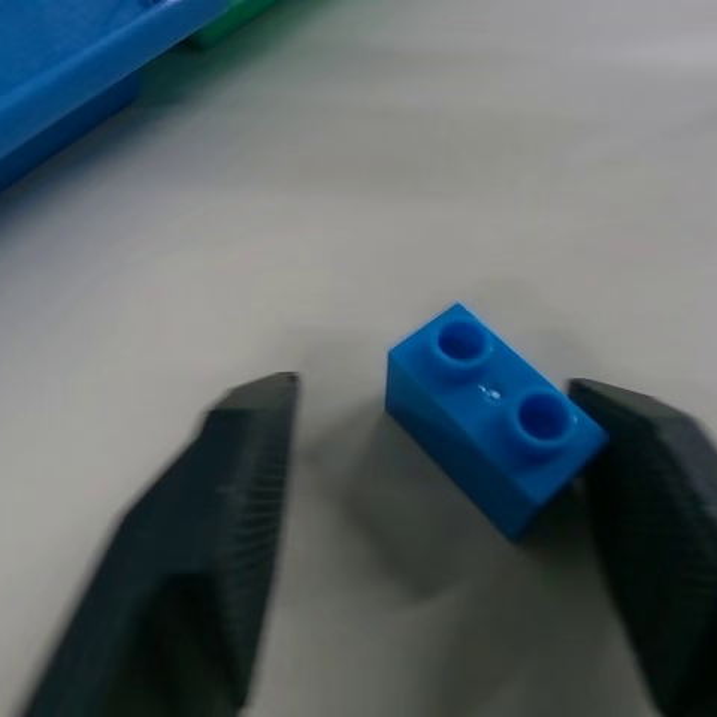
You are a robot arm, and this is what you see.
The real width of the block is roughly 3 cm.
